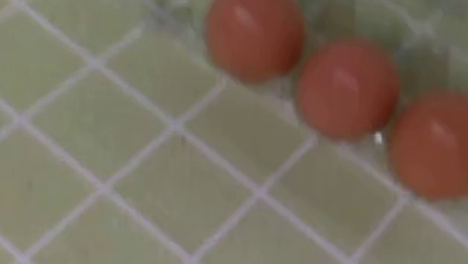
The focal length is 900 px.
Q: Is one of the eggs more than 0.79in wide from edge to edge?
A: Yes.
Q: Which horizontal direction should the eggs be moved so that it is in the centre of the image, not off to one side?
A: Left.
